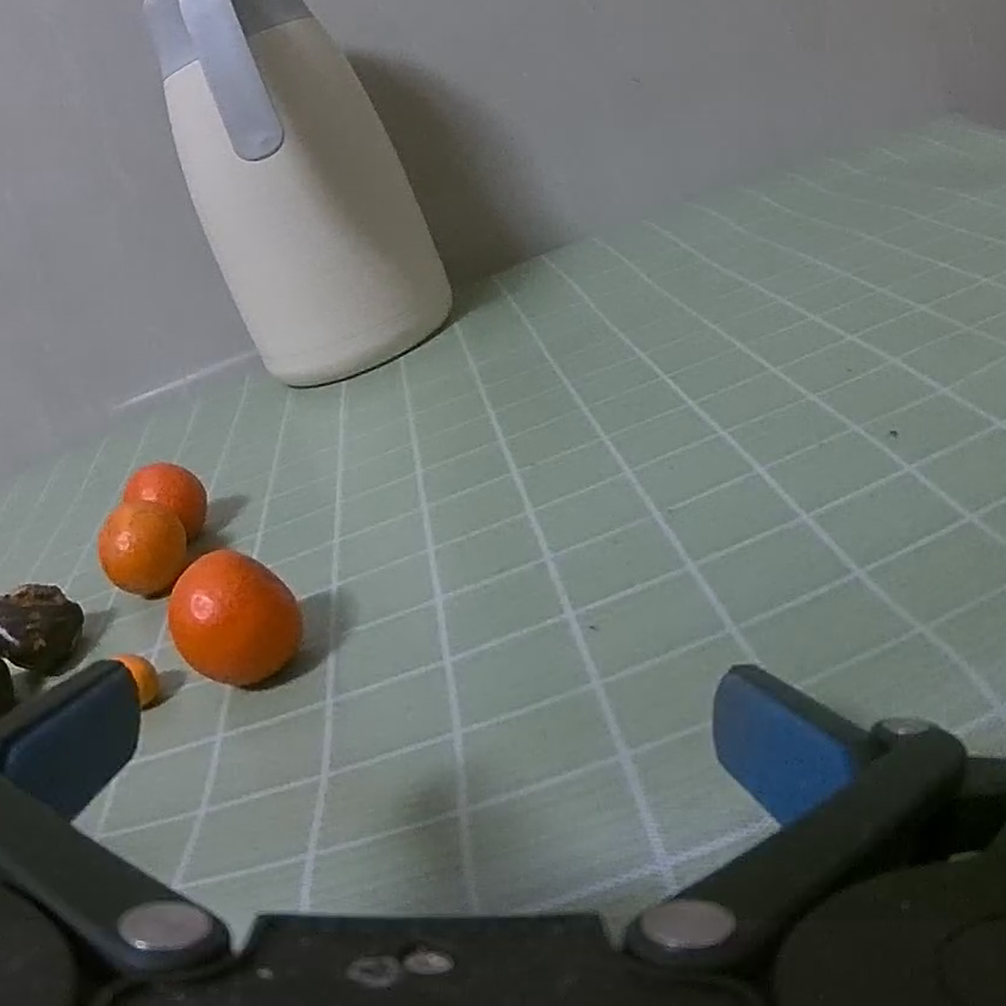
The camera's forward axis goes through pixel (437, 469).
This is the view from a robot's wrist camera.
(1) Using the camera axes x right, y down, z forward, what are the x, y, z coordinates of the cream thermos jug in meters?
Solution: (-0.078, -0.164, 0.495)
